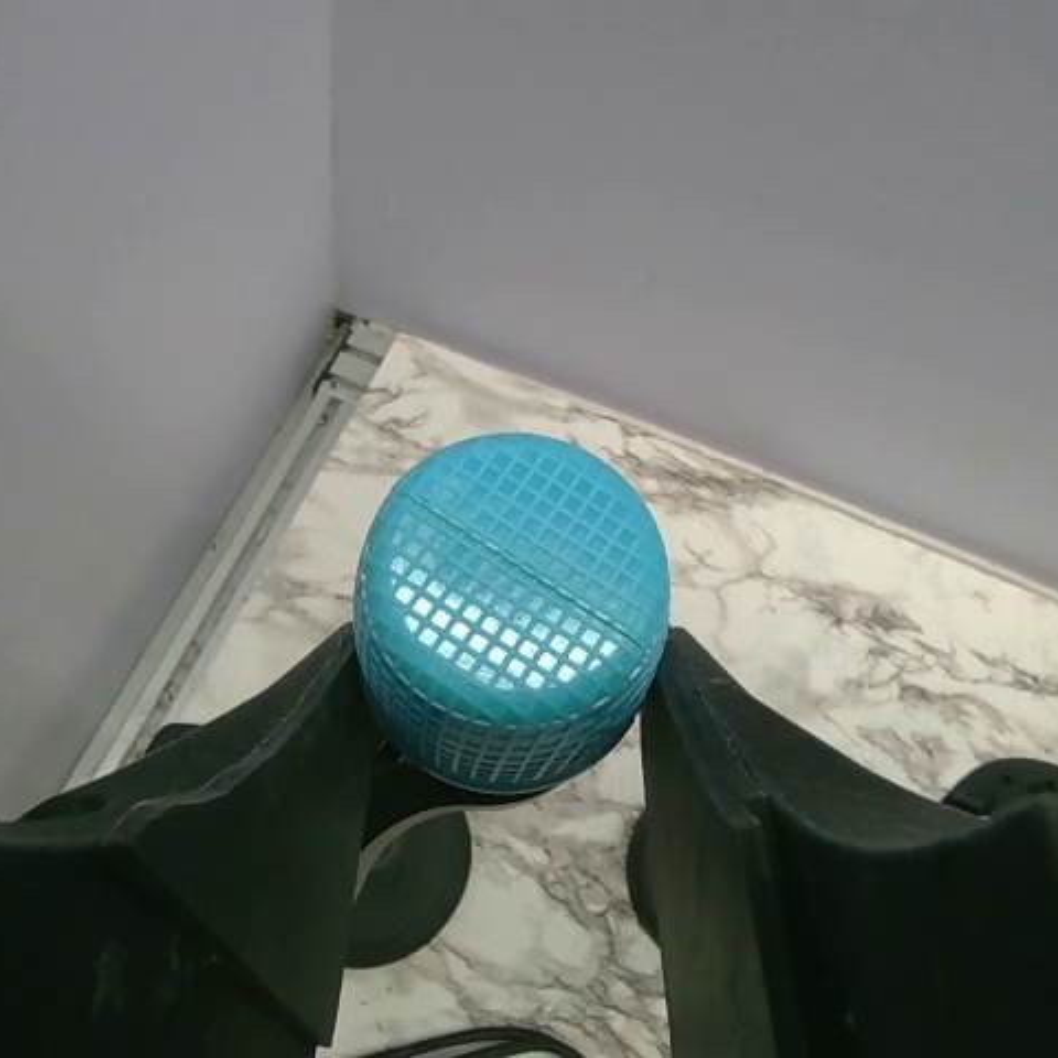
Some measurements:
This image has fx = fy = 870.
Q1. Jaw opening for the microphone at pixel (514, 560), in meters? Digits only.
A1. 0.042

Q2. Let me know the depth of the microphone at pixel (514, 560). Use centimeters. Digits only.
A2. 11.2

